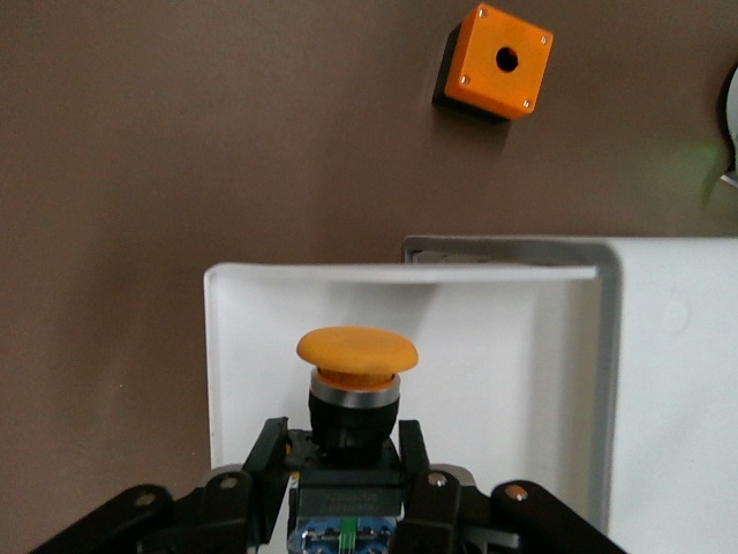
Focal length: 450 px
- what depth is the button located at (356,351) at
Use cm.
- 14.3 cm
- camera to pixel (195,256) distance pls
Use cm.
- 40.5 cm
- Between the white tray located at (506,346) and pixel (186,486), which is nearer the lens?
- the white tray located at (506,346)
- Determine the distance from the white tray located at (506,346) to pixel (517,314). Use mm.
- 19 mm
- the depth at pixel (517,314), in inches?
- 9.6 in
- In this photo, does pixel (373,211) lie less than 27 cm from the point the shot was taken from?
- no
